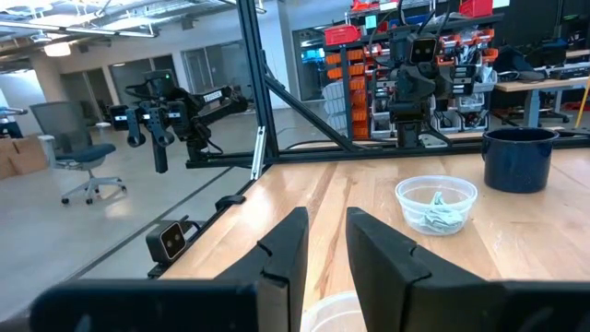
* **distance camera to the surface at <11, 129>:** 14 feet.
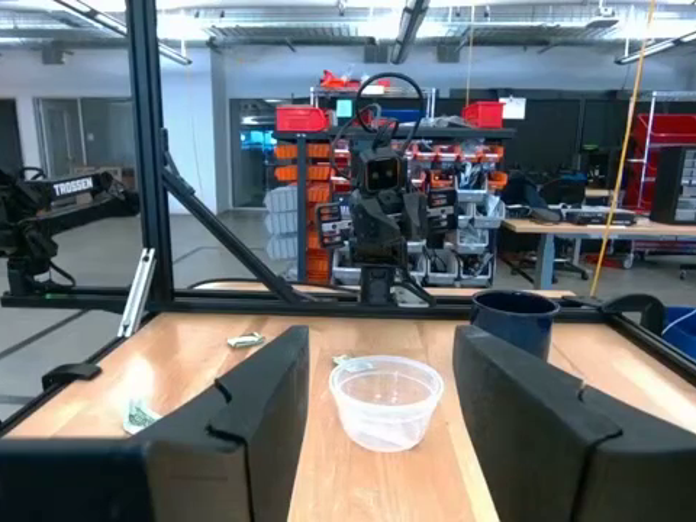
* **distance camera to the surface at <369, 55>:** 17 feet.
